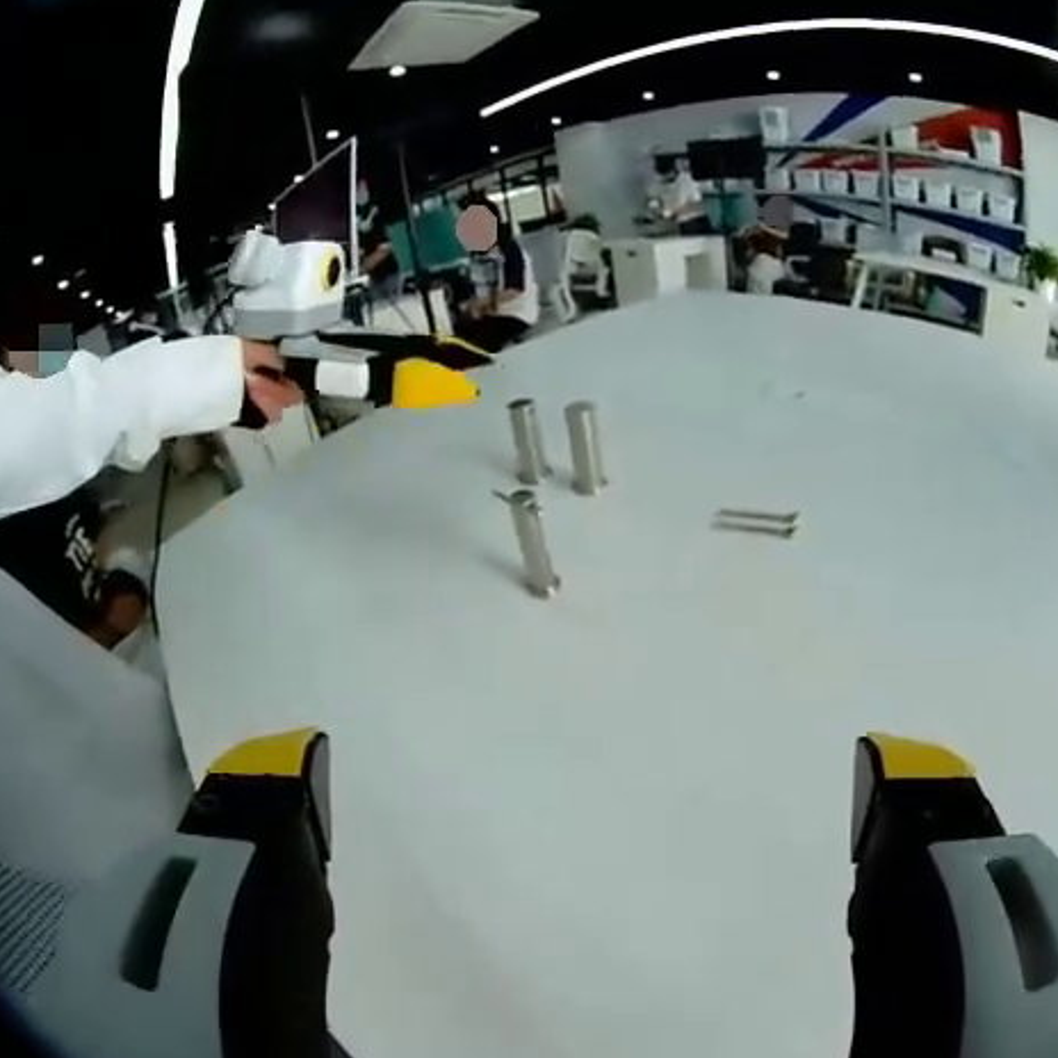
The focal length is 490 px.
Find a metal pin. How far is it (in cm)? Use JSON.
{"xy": [591, 477], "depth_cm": 34.5}
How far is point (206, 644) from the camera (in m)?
0.274
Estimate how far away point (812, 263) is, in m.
3.330
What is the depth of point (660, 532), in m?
0.302
